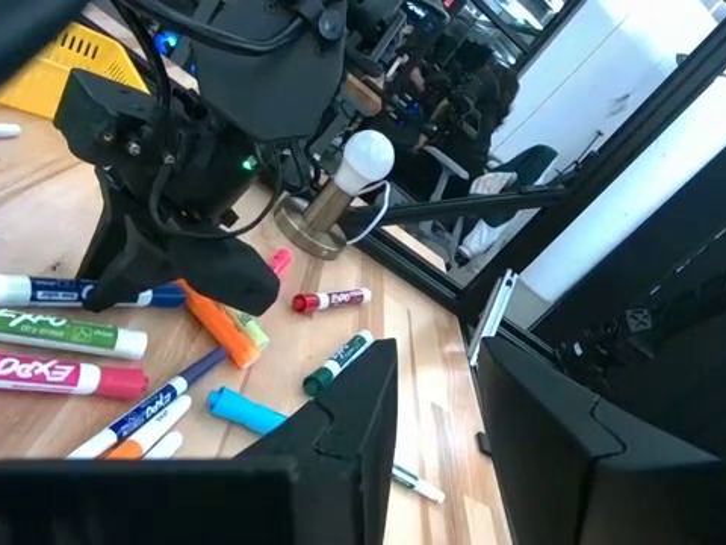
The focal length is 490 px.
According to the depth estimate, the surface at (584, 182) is 0.625 m from the camera.
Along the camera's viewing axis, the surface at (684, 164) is 3.274 m out.
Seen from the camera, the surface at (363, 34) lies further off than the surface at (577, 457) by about 0.215 m.
